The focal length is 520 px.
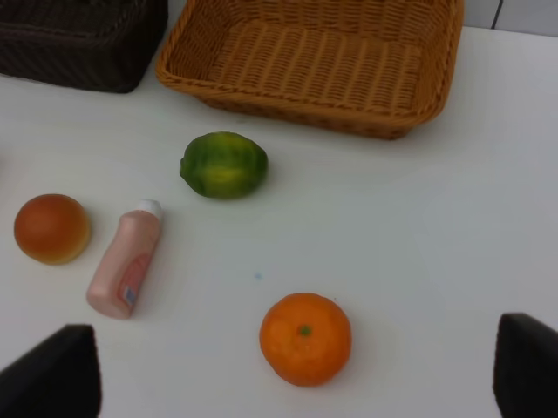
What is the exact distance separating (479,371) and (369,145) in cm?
23.9

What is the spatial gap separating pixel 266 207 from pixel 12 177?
0.892 feet

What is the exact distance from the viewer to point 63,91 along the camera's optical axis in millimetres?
615

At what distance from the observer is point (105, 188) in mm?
539

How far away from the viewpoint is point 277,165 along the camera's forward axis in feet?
1.761

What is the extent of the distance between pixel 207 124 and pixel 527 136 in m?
0.330

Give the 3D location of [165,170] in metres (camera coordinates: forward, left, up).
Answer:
(0.546, 0.117, 0.044)

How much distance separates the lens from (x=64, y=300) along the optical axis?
18.92 inches

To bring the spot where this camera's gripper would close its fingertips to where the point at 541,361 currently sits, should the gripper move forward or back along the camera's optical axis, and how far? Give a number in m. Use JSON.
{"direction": "back", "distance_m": 0.021}

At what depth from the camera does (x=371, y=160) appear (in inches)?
20.89

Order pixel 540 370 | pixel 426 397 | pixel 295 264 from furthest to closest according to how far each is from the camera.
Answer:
pixel 295 264
pixel 426 397
pixel 540 370

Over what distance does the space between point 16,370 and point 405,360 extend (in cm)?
37.4

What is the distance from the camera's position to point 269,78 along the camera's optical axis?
1.923 feet

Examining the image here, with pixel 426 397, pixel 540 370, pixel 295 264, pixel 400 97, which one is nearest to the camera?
pixel 540 370

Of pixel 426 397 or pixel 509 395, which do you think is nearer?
pixel 509 395

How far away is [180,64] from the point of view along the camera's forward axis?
21.75 inches

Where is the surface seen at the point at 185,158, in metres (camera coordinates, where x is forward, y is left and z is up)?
(0.490, 0.087, 0.051)

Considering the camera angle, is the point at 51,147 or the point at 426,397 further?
the point at 51,147

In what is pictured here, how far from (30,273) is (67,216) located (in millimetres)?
71

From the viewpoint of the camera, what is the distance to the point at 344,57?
1.955 feet

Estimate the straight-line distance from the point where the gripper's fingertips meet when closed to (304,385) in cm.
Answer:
29.3

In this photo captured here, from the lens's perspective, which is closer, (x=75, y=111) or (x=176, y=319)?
(x=176, y=319)

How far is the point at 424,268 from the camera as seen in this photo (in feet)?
1.529

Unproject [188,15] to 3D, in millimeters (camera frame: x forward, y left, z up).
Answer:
(563, 95, 211)

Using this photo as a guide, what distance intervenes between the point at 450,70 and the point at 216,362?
340mm

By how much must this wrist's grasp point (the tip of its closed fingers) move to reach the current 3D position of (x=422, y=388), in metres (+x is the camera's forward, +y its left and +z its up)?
(0.294, -0.108, -0.107)

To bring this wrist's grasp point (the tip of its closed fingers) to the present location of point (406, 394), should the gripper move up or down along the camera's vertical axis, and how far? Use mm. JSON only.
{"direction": "down", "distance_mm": 110}
